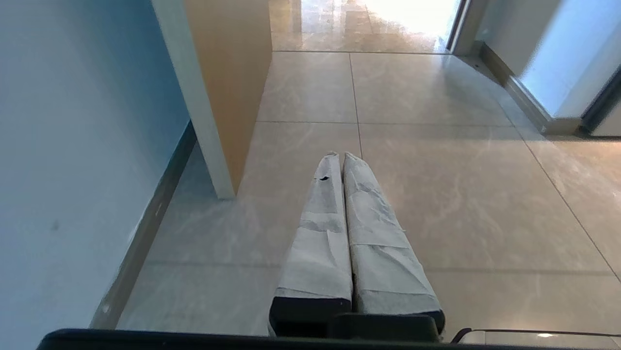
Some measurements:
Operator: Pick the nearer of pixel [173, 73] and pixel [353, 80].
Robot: Pixel [173, 73].
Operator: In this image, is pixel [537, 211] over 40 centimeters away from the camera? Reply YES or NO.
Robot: YES.
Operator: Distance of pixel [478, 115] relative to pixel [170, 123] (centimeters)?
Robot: 117.9 centimeters.
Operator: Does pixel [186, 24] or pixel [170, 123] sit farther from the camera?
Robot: Pixel [170, 123].
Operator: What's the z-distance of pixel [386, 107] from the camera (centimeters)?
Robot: 133.3 centimeters.
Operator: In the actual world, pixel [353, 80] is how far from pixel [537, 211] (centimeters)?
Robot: 91.6 centimeters.
